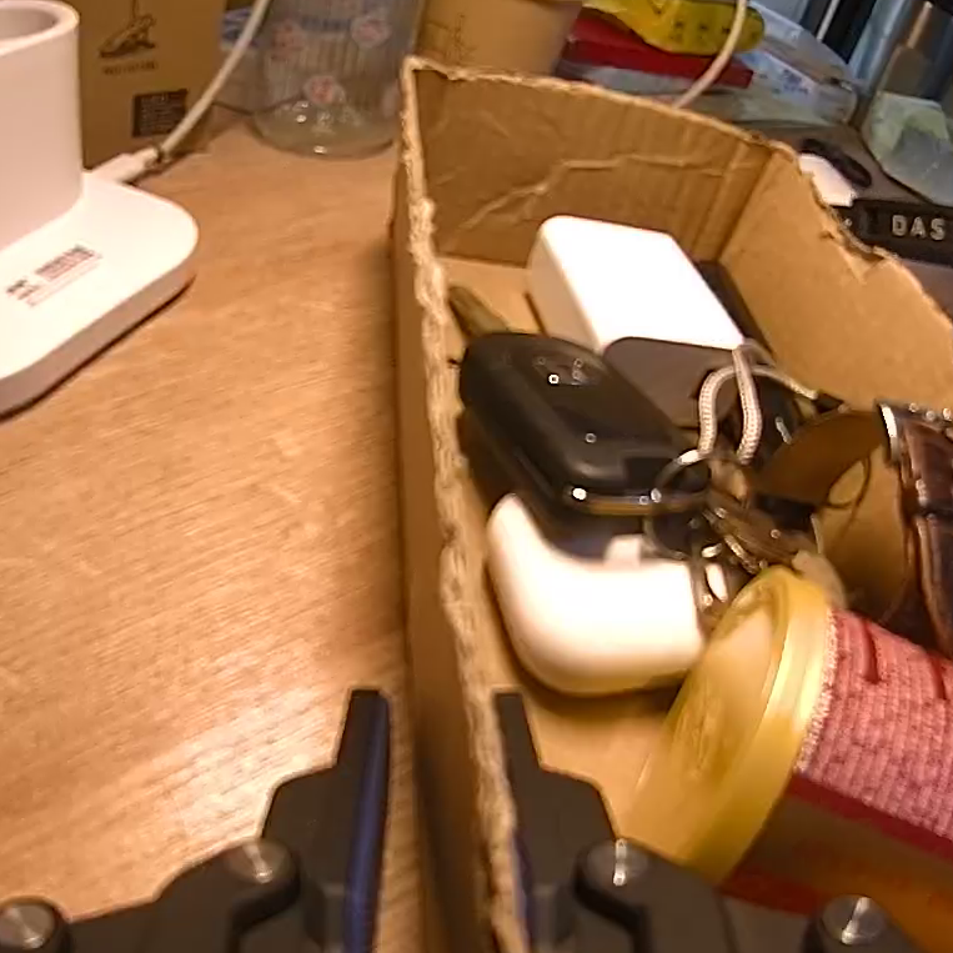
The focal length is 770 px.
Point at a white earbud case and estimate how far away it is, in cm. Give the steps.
Location: (587, 613)
Edges: (559, 693), (611, 540)
Size in pixels = sqrt((611 - 559)^2 + (693 - 540)^2) = 162 px
Real size ≈ 3.0 cm
Depth = focal length * real size / size in pixels = 770 * 3.0 / 162 = 14.3 cm
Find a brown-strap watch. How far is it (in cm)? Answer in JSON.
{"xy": [946, 518], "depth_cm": 10.8}
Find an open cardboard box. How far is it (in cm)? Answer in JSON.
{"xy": [844, 269], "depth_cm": 18.1}
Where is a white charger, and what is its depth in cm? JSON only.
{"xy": [625, 281], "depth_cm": 18.9}
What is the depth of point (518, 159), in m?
0.21
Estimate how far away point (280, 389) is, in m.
0.18
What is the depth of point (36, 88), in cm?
15.8
